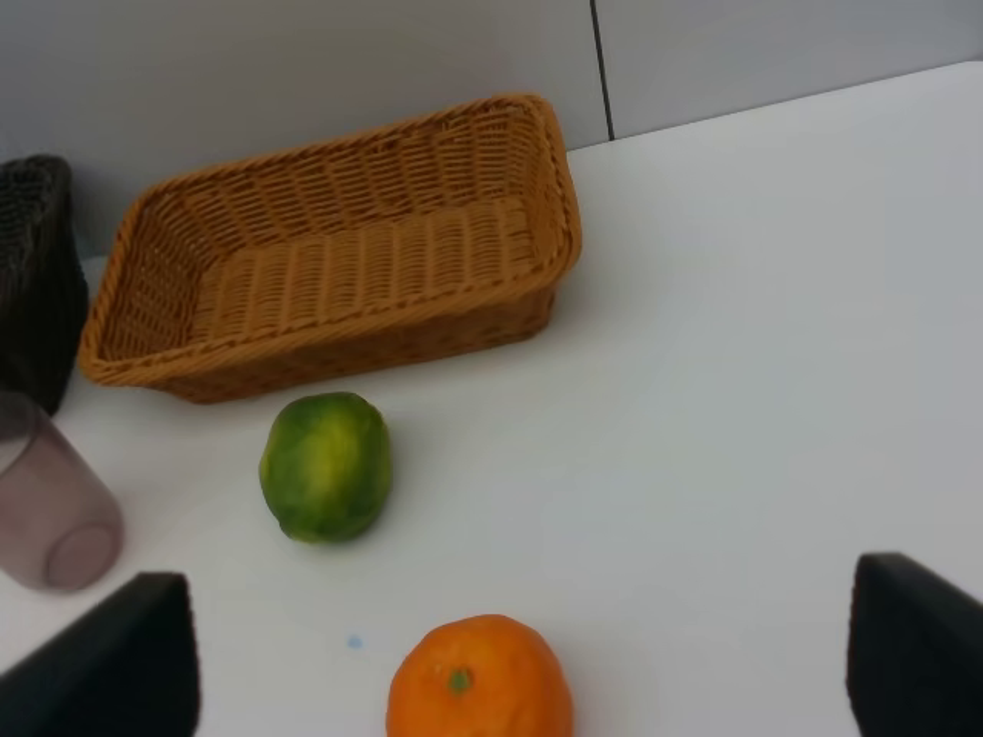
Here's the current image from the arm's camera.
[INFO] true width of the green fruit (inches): 2.3
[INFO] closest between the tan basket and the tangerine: tangerine
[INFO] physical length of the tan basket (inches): 10.3
